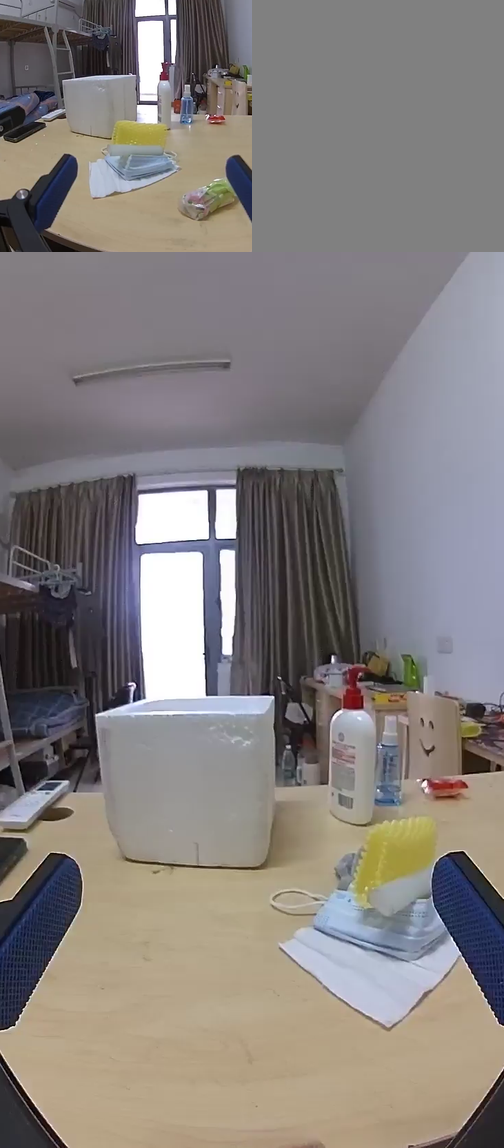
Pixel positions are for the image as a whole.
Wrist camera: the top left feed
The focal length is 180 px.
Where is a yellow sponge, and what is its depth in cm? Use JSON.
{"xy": [140, 133], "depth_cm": 32.6}
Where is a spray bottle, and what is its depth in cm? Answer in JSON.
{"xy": [186, 106], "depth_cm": 57.7}
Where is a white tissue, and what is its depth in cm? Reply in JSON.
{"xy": [107, 183], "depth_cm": 27.7}
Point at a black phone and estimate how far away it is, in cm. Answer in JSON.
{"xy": [24, 131], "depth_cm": 46.6}
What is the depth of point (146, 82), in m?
4.070
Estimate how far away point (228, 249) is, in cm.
13.9
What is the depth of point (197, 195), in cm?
20.3
